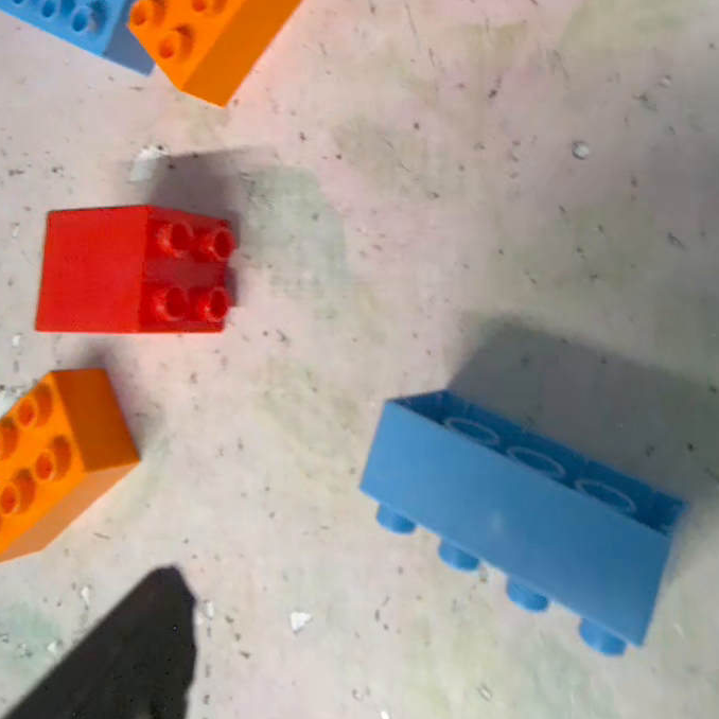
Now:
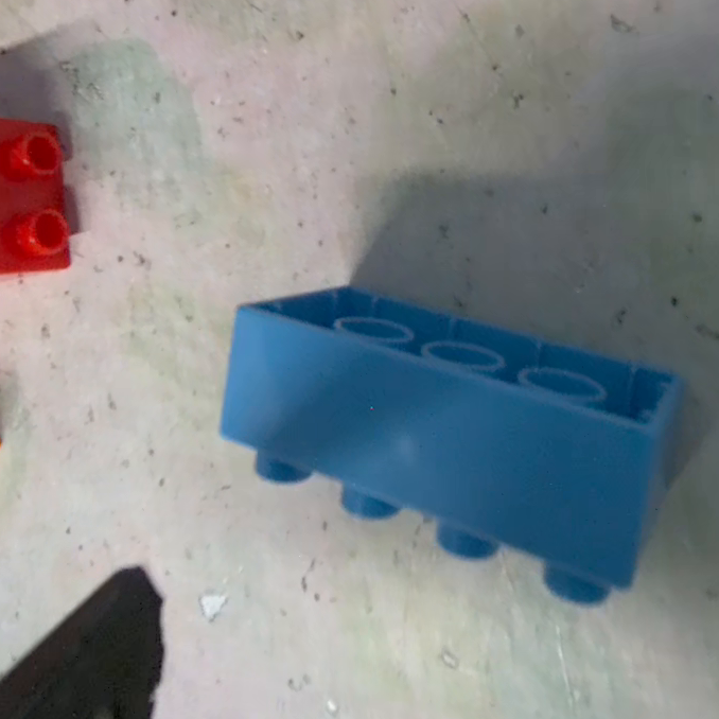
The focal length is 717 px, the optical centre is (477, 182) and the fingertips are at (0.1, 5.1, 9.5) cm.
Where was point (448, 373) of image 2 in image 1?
[527, 473]
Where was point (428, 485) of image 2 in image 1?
[508, 550]
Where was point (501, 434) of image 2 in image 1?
[561, 523]
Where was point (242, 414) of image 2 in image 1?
[378, 476]
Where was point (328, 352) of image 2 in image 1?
[444, 443]
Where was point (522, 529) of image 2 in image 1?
[570, 593]
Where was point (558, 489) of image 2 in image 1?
[596, 569]
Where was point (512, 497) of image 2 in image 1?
[565, 570]
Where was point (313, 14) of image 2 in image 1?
[447, 182]
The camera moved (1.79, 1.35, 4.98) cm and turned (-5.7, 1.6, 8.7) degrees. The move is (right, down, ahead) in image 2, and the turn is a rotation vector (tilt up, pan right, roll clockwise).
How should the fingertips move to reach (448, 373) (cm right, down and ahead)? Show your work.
Match in image 1: (527, 473)
Lens distortion: small
With the camera's turn undone = (527, 473) rotated by (5.7, -1.6, -8.7) degrees = (542, 384)
Disparity in x = 542 − 448 = 94 px
Pixels from centre = 542 − 477 = 65 px
Depth = (focal length × move right − pixels from centre × move ahead) / disparity = (717 × 1.79 − 65 × 4.98) / 94 = (1283.43 − 323.7) / 94 = 959.73 / 94 = 10.2 cm
Right of the camera ≈ -0.4 cm
Down from the camera ≈ 2.5 cm
Offset = (right, down, depth) − fingertips = (-0.4, 2.5, 10.2) − (0.1, 5.1, 9.5) = (-0.5, -2.6, 0.7) cm
Between the fingers? no
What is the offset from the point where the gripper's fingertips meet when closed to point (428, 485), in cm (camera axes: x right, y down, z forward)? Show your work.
Match in image 1: (508, 550)
Lens distortion: small
With the camera's turn undone = (508, 550) rotated by (5.7, -1.6, -8.7) degrees = (535, 457)
Disparity in x = 535 − 428 = 107 px
Pixels from centre = 535 − 477 = 58 px
Depth = (focal length × move right − pixels from centre × move ahead) / disparity = (717 × 1.79 − 58 × 4.98) / 107 = (1283.43 − 288.84) / 107 = 994.59 / 107 = 9.3 cm
Right of the camera ≈ -0.6 cm
Down from the camera ≈ 3.6 cm
Offset = (right, down, depth) − fingertips = (-0.6, 3.6, 9.3) − (0.1, 5.1, 9.5) = (-0.7, -1.5, -0.2) cm
Between the fingers? maybe
